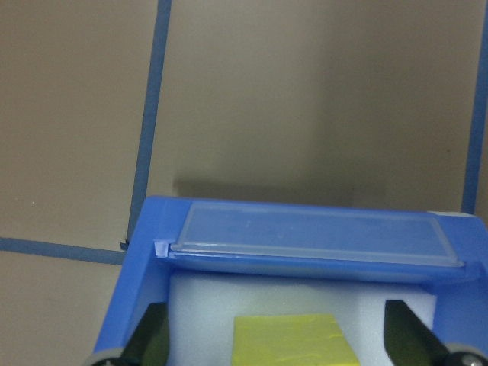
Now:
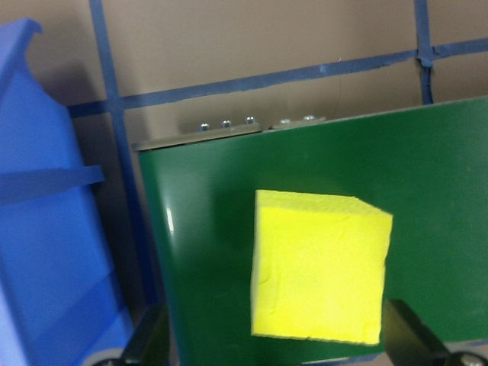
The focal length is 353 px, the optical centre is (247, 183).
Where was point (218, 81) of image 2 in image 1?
out of view
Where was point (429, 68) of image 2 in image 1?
out of view
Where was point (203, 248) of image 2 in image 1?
out of view
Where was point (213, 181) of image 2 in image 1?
out of view
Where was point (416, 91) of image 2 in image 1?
out of view
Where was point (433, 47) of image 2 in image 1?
out of view
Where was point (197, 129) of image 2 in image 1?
out of view
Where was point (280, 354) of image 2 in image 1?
out of view
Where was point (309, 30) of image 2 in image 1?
out of view
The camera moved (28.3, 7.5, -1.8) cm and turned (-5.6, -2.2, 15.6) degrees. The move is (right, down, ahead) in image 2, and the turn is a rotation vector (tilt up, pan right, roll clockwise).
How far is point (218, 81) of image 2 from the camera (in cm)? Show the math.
In image 1: out of view, so can't triangulate
Depth by eye ≈ 27.5 cm
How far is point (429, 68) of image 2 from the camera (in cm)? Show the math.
In image 1: out of view, so can't triangulate
Depth by eye ≈ 26.8 cm
